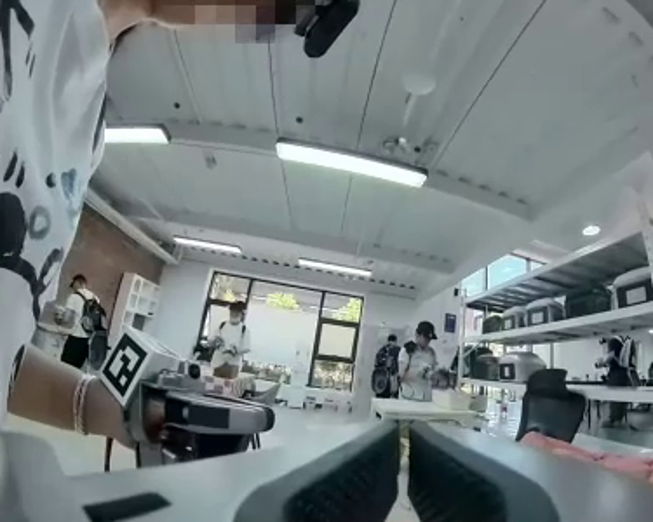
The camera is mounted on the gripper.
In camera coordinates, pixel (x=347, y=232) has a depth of 12.9 ft.
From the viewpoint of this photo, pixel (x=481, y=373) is 6.6 ft away.
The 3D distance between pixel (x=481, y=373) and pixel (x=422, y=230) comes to 6.7 ft.
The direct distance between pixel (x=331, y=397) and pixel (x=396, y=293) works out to 8.6 ft.
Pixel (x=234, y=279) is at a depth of 19.1 ft.
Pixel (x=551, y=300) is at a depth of 4.6 ft.
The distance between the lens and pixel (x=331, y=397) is 16.4 ft.
